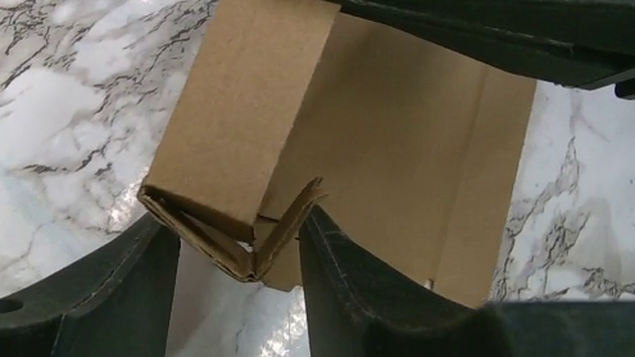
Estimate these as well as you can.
**Question:** If you want to line up with the thin brown cardboard paper box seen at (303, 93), is it a left or a right move?
**Answer:** Right.

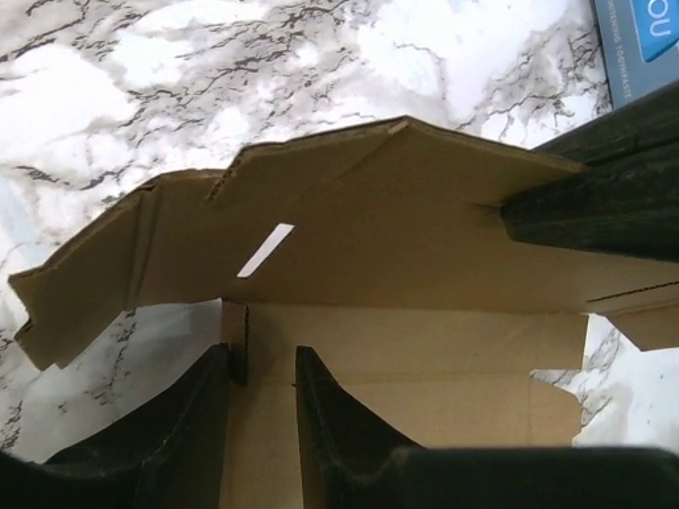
**Question:** If you want to line up with the thin brown cardboard paper box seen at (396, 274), is it a left or a right move?
**Answer:** Right.

